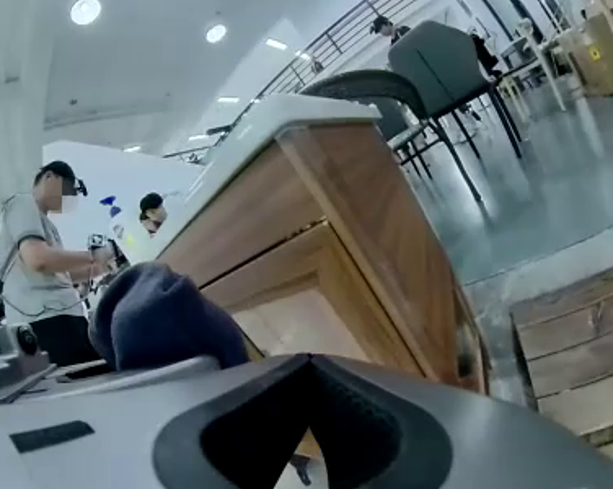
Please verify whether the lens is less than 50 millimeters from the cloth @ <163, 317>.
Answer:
no
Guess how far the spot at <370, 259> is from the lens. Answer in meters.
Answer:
0.193 meters
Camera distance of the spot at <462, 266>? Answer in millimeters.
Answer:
600 millimeters
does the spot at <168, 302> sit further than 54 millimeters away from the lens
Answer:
yes
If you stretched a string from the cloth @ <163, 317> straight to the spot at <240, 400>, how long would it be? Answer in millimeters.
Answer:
72 millimeters
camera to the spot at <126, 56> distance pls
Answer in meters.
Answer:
3.451 meters
